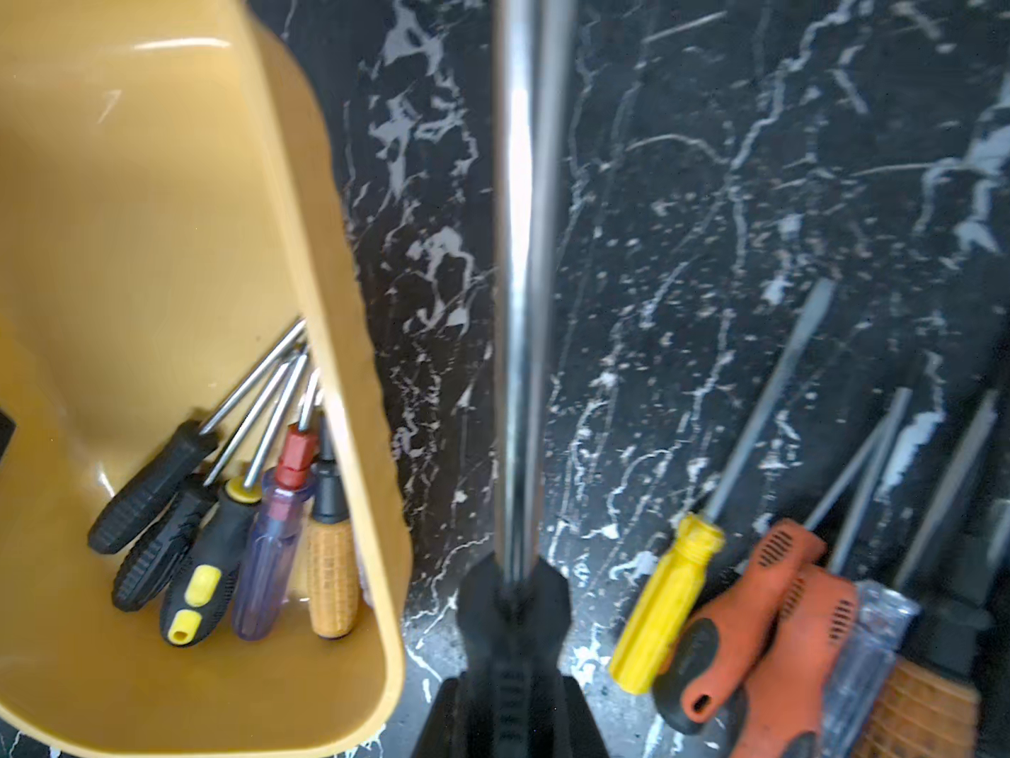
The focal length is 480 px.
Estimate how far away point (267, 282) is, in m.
0.188
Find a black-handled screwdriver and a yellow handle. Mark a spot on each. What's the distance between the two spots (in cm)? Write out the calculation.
Black-handled screwdriver: pixel (200, 587), depth ≈ 20.5 cm
Yellow handle: pixel (668, 598), depth ≈ 18.0 cm
Gap across the image ≈ 19.3 cm
Depth gap = 20.5 - 18.0 = 2.5 cm
Straight-line distance = √(gap across the image² + depth gap²) = √(19.3² + 2.5²) = 19.5 cm
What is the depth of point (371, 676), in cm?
18.6
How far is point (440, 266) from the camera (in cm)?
21.0
